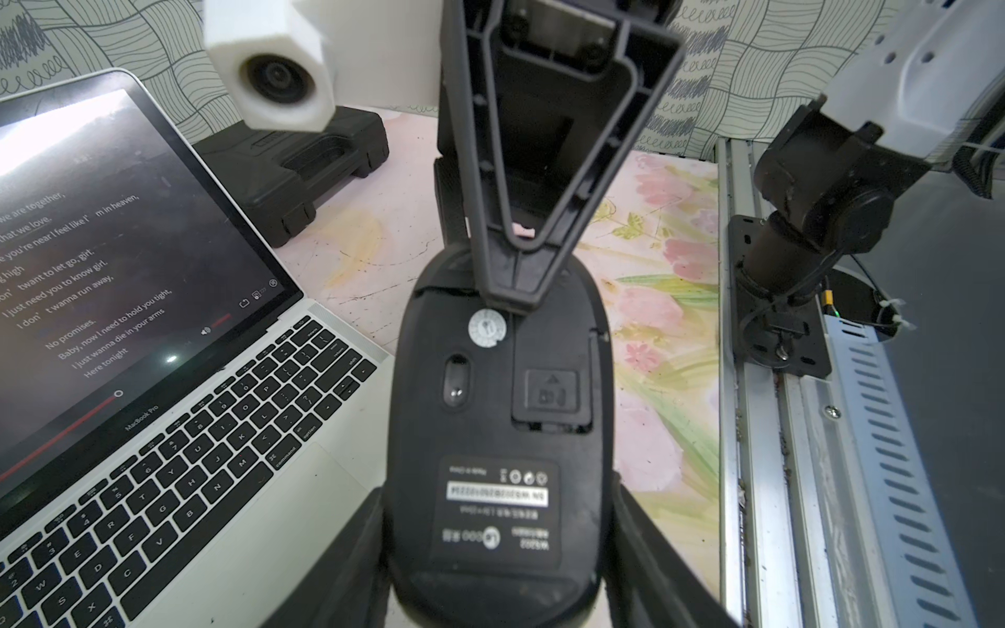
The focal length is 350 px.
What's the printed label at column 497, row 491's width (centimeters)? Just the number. 2.7
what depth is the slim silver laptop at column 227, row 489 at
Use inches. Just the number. 9.7
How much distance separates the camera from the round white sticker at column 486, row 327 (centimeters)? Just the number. 9.3
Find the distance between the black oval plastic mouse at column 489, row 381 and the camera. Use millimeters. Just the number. 88
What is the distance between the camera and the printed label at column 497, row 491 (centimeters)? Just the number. 7.9
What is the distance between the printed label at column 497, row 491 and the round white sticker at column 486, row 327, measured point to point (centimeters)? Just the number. 3.7
